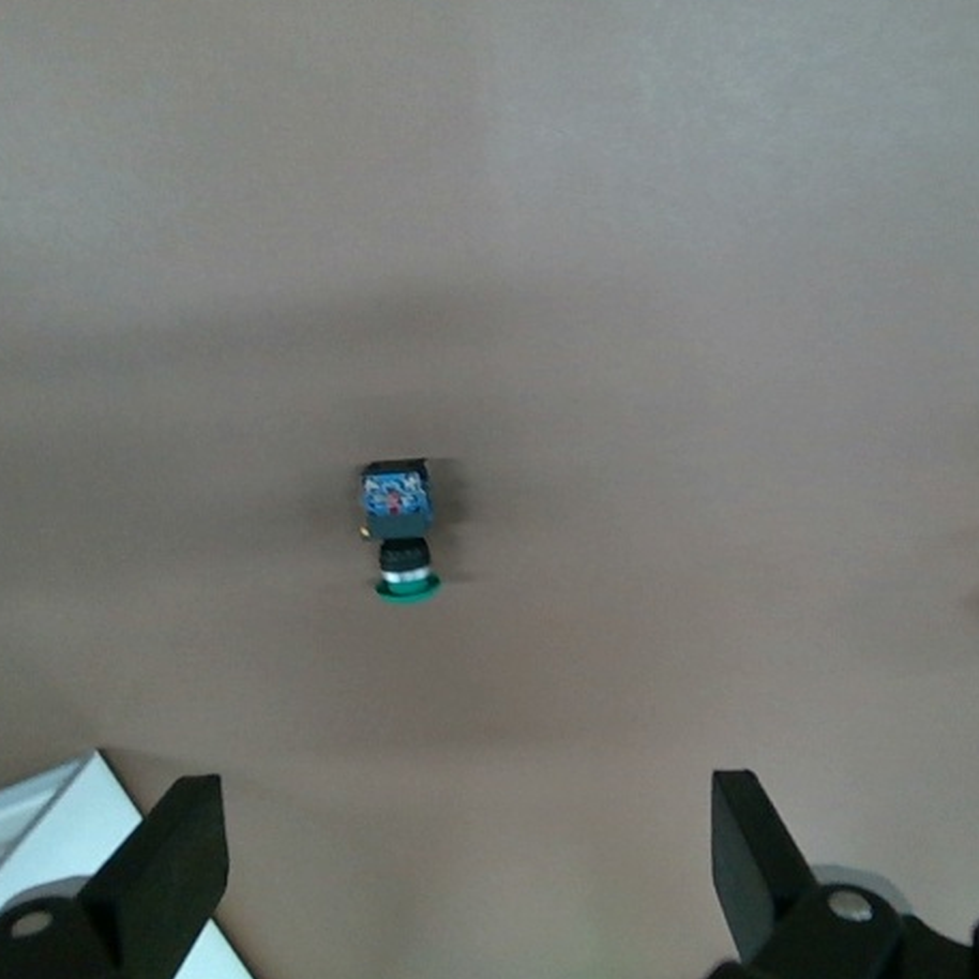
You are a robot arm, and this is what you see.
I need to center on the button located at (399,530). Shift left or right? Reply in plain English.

Left, judging by the image.

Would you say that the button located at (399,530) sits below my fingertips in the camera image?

No.

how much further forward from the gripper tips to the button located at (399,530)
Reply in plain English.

Approx. 0.297 metres.

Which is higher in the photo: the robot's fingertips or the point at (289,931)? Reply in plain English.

In the photo, the robot's fingertips appear higher than the point at (289,931).

